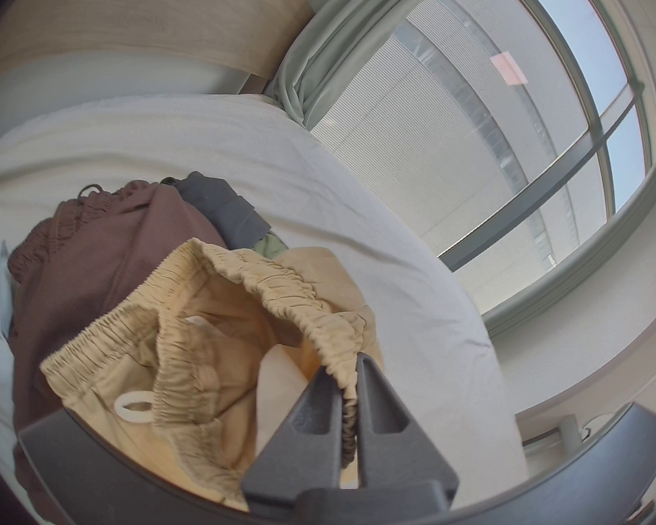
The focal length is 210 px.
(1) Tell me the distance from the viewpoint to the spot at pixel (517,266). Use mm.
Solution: Somewhere near 1203 millimeters.
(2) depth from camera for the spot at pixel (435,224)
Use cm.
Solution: Close to 126.3 centimeters.
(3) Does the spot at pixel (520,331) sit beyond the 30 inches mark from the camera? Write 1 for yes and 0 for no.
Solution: 1
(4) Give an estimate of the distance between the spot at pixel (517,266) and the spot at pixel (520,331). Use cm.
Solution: Straight line: 71.3 centimeters.
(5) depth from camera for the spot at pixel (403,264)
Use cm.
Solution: Its depth is about 69.0 centimeters.
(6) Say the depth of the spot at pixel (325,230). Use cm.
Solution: Roughly 46.2 centimeters from the viewpoint.
